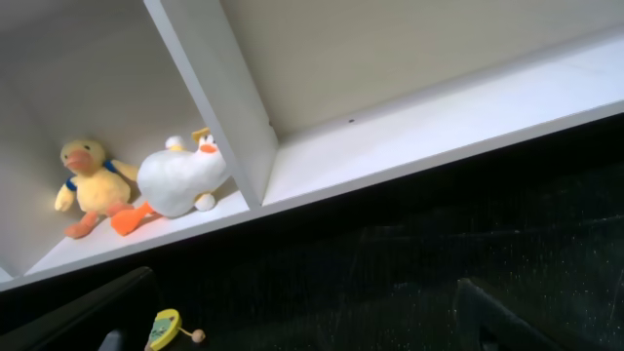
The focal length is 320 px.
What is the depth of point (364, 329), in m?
0.268
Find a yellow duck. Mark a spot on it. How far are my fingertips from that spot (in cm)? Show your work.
Where the fingertips would meet: at (311, 276), depth: about 9.9 cm
Yellow duck: at (100, 189), depth: about 42.4 cm
Forward = object depth - fingertip depth = 42.4 - 9.9 = 32.5 cm
Right of the fingertips: about -28.0 cm
Down from the fingertips: about -1.6 cm
Straight-line distance = sqrt(forward^2 + right^2 + down^2) = sqrt(32.5^2 + (-28.0)^2 + (-1.6)^2) = 42.9 cm
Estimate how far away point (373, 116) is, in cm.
43.2
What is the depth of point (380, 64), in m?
0.446
